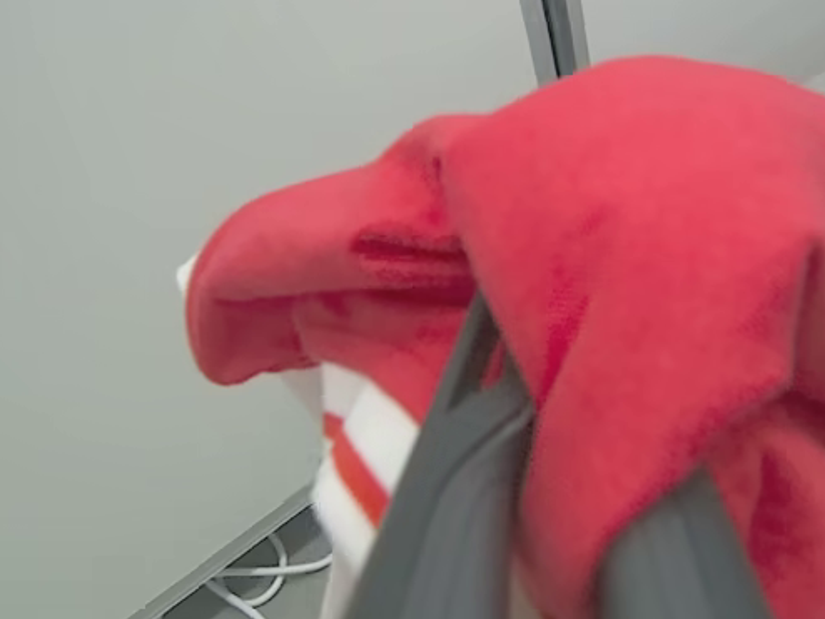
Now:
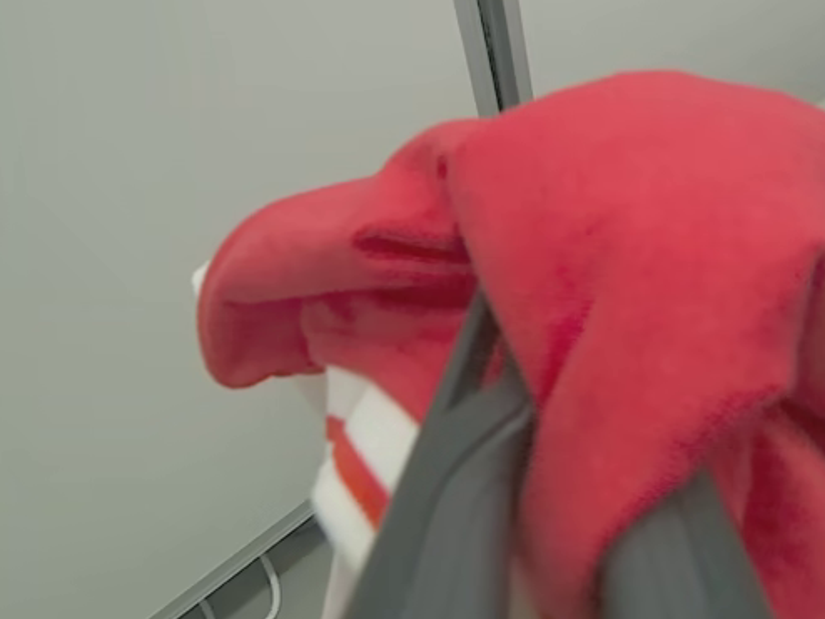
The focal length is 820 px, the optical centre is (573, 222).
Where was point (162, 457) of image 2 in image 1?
[234, 392]
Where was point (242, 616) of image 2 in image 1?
[311, 549]
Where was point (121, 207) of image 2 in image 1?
[190, 146]
